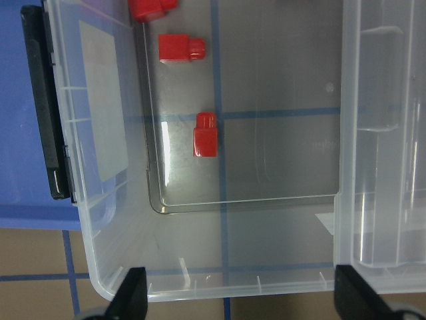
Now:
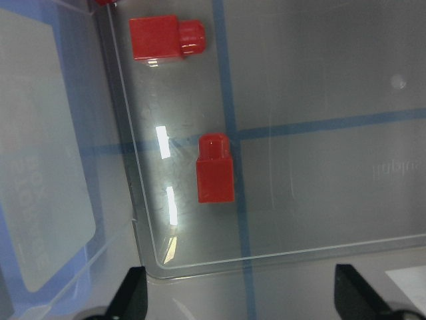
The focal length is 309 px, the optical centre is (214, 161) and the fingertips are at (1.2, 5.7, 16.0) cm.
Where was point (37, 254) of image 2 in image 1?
[104, 163]
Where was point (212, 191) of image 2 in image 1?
[202, 149]
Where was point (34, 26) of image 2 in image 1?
[104, 35]
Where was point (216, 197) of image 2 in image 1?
[205, 154]
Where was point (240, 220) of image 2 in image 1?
[221, 174]
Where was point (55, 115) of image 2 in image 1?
[113, 89]
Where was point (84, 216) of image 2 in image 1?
[122, 154]
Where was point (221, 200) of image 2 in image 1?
[208, 155]
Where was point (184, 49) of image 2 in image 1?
[191, 56]
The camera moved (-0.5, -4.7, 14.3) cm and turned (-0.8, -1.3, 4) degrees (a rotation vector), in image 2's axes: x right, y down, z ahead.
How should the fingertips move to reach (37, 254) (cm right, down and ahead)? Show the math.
Same point in image 1: (104, 163)
Lens distortion: small
With the camera's turn undone = (104, 163) rotated by (0.8, 1.3, -4) degrees = (112, 166)
Shift in y = 166 - 254 = -88 px
Pixels from centre = 166 - 161 = 5 px
Depth = (focal length * move down - pixels from centre * move ahead) / shift = (309 * (-4.7) - 5 * 14.3) / (-88) = (-1452.3 - 71.5) / (-88) = -1523.8 / (-88) = 17.3 cm
Right of the camera = (x - centre x) * depth / focal length = (37 - 214) * 17.3 / 309 = -9.9 cm
Down from the camera = (y - centre y) * depth / focal length = (254 - 161) * 17.3 / 309 = 5.2 cm
From the fingertips = (right, down, depth) - fingertips = (-9.9, 5.2, 17.3) - (1.2, 5.7, 16.0) = (-11.1, -0.5, 1.3) cm
Is that point where the fingertips would close? no
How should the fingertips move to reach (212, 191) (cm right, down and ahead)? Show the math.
Same point in image 1: (202, 149)
Lens distortion: small
With the camera's turn undone = (202, 149) rotated by (0.8, 1.3, -4) degrees = (208, 145)
Shift in y = 145 - 191 = -46 px
Pixels from centre = 145 - 161 = -16 px
Depth = (focal length * move down - pixels from centre * move ahead) / shift = (309 * (-4.7) - (-16) * 14.3) / (-46) = (-1452.3 - (-228.8)) / (-46) = -1223.5 / (-46) = 26.6 cm
Right of the camera = (x - centre x) * depth / focal length = (212 - 214) * 26.6 / 309 = -0.2 cm
Down from the camera = (y - centre y) * depth / focal length = (191 - 161) * 26.6 / 309 = 2.6 cm
From the fingertips = (right, down, depth) - fingertips = (-0.2, 2.6, 26.6) - (1.2, 5.7, 16.0) = (-1.4, -3.1, 10.6) cm
Is that point where the fingertips would close? no
